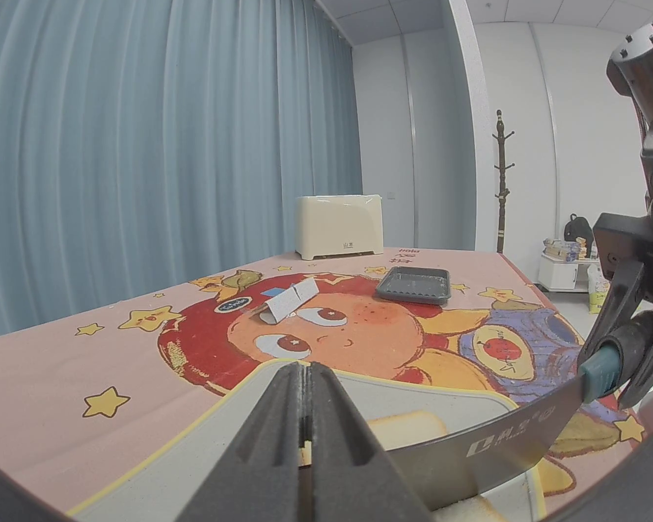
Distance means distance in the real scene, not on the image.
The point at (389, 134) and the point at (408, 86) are 0.61 meters apart.
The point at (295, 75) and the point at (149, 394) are 1.99 meters apart.
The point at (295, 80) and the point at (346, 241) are 1.53 meters apart.
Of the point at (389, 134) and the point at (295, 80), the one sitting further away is the point at (389, 134).
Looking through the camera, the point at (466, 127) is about 1.56 meters away.
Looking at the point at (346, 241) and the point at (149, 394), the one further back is the point at (346, 241).
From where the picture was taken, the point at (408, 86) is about 2.42 meters away.
